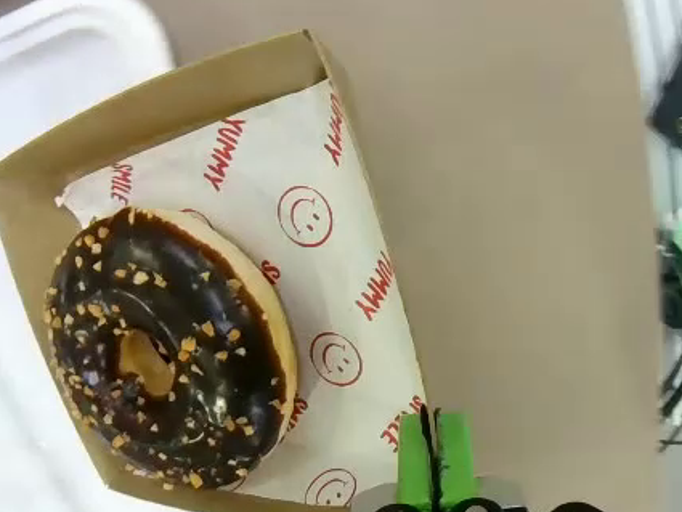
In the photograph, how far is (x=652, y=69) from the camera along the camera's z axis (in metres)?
0.441

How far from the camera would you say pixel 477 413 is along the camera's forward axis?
34.9cm

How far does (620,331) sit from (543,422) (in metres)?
0.079

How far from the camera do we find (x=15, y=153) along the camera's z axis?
6.65 inches

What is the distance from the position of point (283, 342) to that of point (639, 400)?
31.9cm

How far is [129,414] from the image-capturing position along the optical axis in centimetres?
16.6

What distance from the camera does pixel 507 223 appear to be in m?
0.313

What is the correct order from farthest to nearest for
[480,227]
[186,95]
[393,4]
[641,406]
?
[641,406], [480,227], [393,4], [186,95]

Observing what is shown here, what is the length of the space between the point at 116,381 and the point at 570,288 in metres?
0.265

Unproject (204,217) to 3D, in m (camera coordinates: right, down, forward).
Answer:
(-0.040, -0.011, 0.165)

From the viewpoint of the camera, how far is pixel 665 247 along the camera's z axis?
18.36 inches

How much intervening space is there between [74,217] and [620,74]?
285 millimetres

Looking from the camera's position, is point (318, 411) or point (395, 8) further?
point (395, 8)

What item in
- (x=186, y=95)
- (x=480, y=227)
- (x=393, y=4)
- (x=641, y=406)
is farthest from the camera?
(x=641, y=406)

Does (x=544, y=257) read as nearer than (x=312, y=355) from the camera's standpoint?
No

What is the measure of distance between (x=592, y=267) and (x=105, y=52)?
0.960 ft

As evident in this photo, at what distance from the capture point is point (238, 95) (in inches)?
5.98

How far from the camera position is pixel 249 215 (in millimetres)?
161

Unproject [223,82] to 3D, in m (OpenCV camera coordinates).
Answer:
(-0.031, -0.046, 0.148)

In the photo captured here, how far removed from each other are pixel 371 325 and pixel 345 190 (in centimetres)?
3.7

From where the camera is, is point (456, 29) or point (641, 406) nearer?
point (456, 29)

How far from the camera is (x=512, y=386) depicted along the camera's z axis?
13.64 inches

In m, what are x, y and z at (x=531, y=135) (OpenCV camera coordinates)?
(0.102, -0.066, 0.299)
